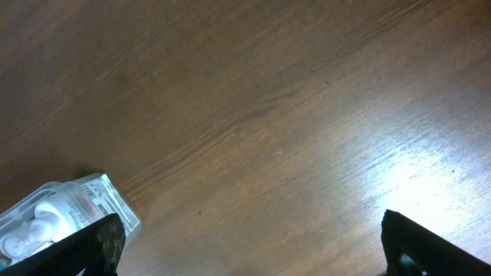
Measured along the approach axis, the fingertips are short of the white cap by 13.0 cm.
To be in line with the white cap, the fingertips should slide 24.7 cm left.
To face the white cap head-on, the arm should shift in its camera frame down.
